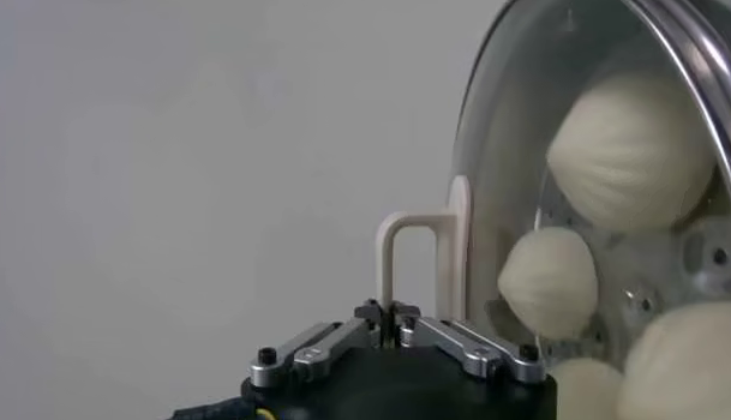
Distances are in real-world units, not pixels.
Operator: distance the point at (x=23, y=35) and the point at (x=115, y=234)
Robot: 26.6 cm.
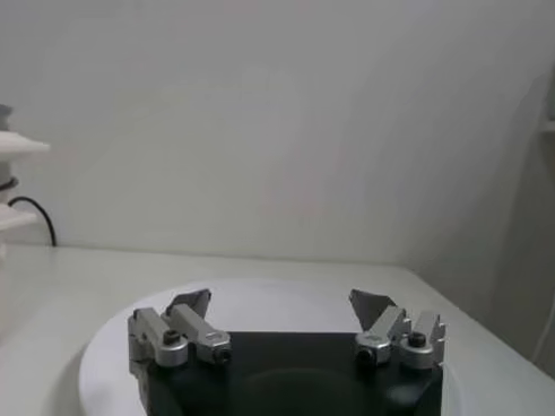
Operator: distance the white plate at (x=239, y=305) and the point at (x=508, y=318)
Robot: 60.0 cm.
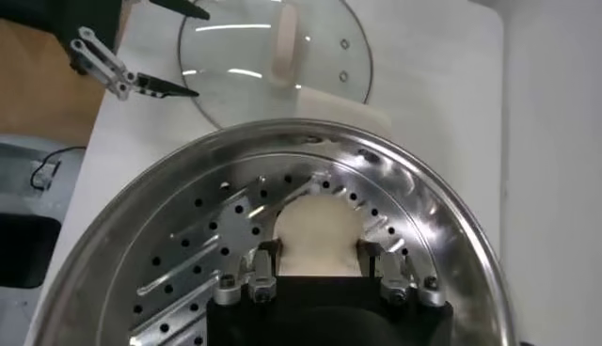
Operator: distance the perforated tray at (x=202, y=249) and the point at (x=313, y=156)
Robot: 11.8 cm.
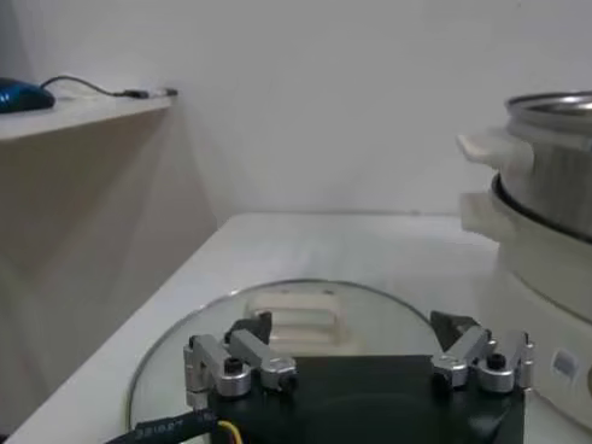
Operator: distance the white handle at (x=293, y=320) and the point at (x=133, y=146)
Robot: 53.2 cm.
